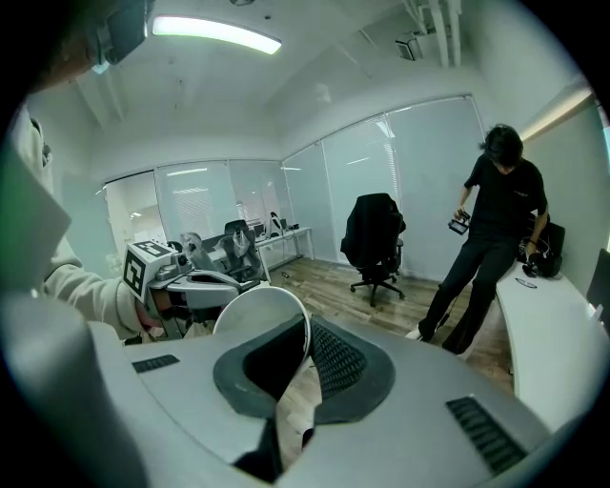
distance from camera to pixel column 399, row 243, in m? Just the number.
1.392
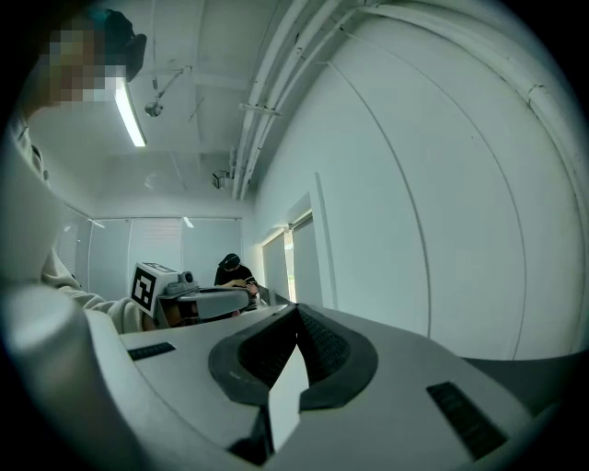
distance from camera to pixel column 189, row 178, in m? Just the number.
2.280
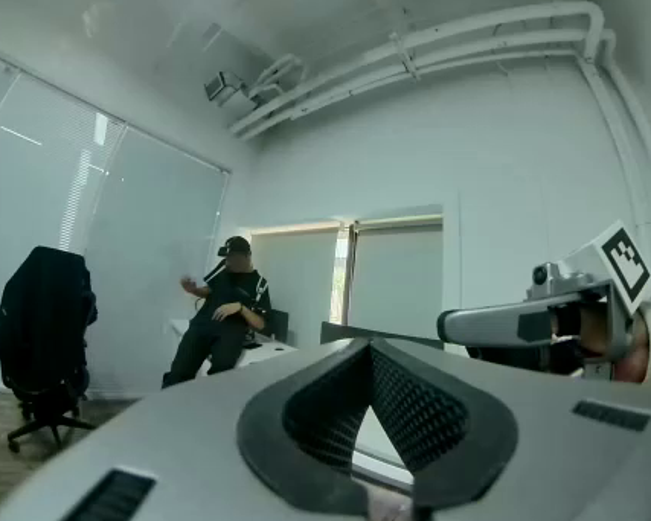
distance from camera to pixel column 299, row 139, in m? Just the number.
2.132
